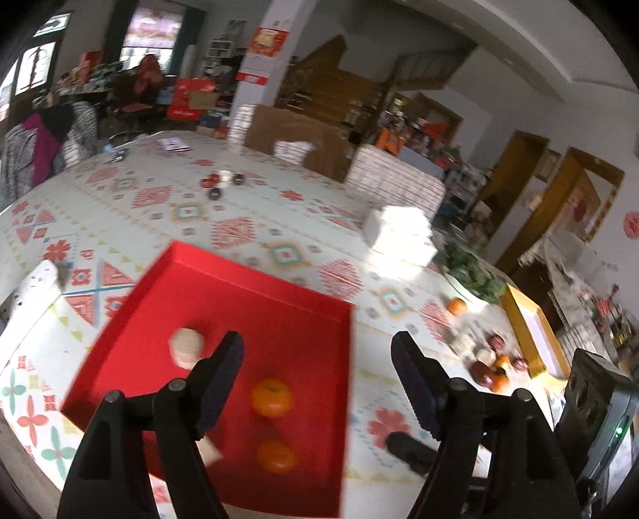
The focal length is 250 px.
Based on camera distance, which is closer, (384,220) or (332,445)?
(332,445)

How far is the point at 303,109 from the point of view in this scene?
10.022ft

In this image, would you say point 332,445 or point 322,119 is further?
point 322,119

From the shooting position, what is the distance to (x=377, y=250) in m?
0.461

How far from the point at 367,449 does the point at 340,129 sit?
3601mm

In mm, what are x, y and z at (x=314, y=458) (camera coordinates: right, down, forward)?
(-3, 166, 169)

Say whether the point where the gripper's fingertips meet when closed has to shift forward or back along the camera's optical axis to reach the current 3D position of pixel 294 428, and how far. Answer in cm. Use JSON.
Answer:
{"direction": "forward", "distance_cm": 5.5}

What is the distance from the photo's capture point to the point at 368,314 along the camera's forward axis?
1.095 feet

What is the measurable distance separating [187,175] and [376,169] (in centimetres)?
68.6

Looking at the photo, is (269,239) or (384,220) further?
(384,220)

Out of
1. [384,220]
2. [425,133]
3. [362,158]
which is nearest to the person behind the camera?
[384,220]

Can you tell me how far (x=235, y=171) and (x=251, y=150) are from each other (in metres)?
0.211

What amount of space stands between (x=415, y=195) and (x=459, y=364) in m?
0.765

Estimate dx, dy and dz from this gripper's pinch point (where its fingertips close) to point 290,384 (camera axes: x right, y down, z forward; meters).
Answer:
(-0.027, 0.077, 0.088)

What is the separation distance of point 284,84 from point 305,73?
2.003 ft

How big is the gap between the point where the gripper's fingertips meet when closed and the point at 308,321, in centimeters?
15.6

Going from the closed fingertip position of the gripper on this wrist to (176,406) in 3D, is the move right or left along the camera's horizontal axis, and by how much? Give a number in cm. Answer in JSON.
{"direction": "left", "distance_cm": 4.5}

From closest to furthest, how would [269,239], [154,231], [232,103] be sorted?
[154,231] < [269,239] < [232,103]

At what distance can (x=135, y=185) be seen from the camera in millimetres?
356

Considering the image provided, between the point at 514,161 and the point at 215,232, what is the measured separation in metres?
4.030

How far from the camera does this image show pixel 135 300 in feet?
0.644

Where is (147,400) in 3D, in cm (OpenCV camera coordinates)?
(-6.1, 4.7, 6.3)

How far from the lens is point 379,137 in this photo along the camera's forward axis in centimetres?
221.9

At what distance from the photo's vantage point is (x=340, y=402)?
20.6 centimetres

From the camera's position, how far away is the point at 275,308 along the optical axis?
28.0 centimetres

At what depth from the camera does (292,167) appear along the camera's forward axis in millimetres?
671

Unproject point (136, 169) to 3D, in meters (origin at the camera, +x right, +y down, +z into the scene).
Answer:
(-0.401, -0.221, 0.398)
